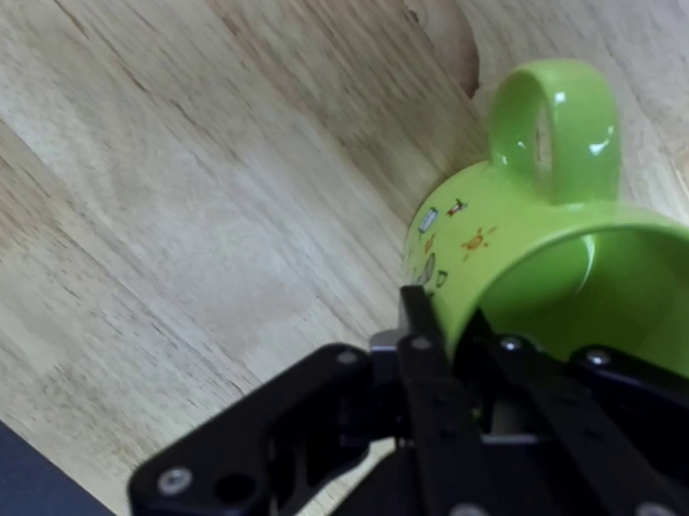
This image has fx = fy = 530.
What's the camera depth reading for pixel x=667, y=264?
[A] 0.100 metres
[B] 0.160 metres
[B] 0.160 metres
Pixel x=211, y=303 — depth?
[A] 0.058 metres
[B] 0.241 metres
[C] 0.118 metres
[B] 0.241 metres
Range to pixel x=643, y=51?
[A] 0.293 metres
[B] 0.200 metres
[B] 0.200 metres
